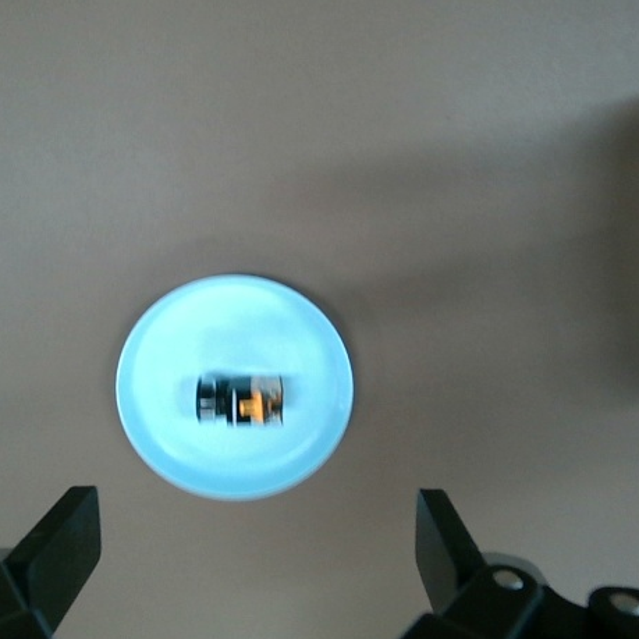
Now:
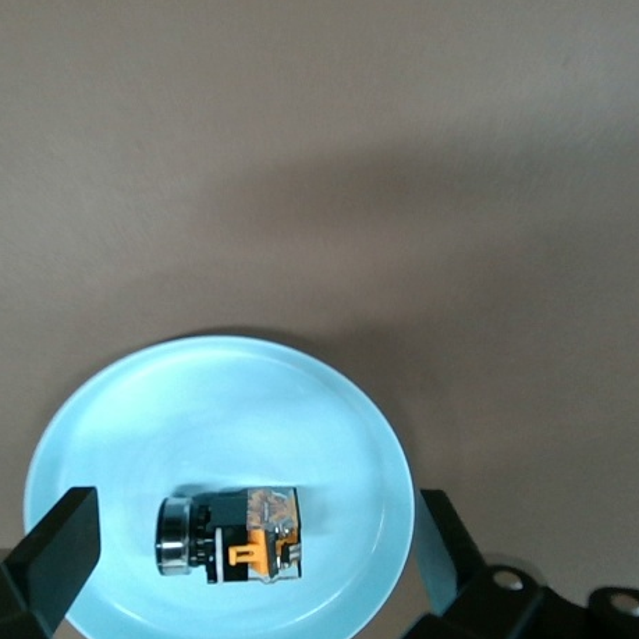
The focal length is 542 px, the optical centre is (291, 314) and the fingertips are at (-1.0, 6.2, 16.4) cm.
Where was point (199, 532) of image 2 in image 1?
[222, 394]
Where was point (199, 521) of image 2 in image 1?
[222, 387]
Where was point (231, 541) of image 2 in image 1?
[242, 396]
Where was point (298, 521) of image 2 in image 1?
[281, 391]
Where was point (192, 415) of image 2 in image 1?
[219, 327]
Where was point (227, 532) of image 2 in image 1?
[239, 392]
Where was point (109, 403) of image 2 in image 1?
[167, 318]
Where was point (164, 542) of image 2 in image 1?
[201, 399]
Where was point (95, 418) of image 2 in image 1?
[158, 328]
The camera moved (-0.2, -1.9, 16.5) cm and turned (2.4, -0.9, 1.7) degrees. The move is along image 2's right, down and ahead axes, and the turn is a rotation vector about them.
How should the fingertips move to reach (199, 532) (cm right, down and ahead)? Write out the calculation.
In image 1: (222, 394)
Lens distortion: small
With the camera's turn undone = (222, 394) rotated by (-2.4, 0.9, -1.7) degrees = (233, 419)
Disparity in y = 419 − 532 = -113 px
Pixels from centre = 419 − 314 = 105 px
Depth = (focal length × move down − pixels from centre × move ahead) / disparity = (542 × (-1.9) − 105 × 16.5) / (-113) = (-1029.8 − 1732.5) / (-113) = -2762.3 / (-113) = 24.4 cm
Right of the camera = (x − centre x) × depth / focal length = (199 − 291) × 24.4 / 542 = -4.1 cm
Down from the camera = (y − centre y) × depth / focal length = (532 − 314) × 24.4 / 542 = 9.8 cm
Offset = (right, down, depth) − fingertips = (-4.1, 9.8, 24.4) − (-1.0, 6.2, 16.4) = (-3.1, 3.6, 8.0) cm
Between the fingers? no
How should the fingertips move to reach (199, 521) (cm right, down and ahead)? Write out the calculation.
In image 1: (222, 387)
Lens distortion: small
With the camera's turn undone = (222, 387) rotated by (-2.4, 0.9, -1.7) degrees = (233, 412)
Disparity in y = 412 − 521 = -109 px
Pixels from centre = 412 − 314 = 98 px
Depth = (focal length × move down − pixels from centre × move ahead) / disparity = (542 × (-1.9) − 98 × 16.5) / (-109) = (-1029.8 − 1617) / (-109) = -2646.8 / (-109) = 24.3 cm
Right of the camera = (x − centre x) × depth / focal length = (199 − 291) × 24.3 / 542 = -4.1 cm
Down from the camera = (y − centre y) × depth / focal length = (521 − 314) × 24.3 / 542 = 9.3 cm
Offset = (right, down, depth) − fingertips = (-4.1, 9.3, 24.3) − (-1.0, 6.2, 16.4) = (-3.1, 3.1, 7.9) cm
Between the fingers? no
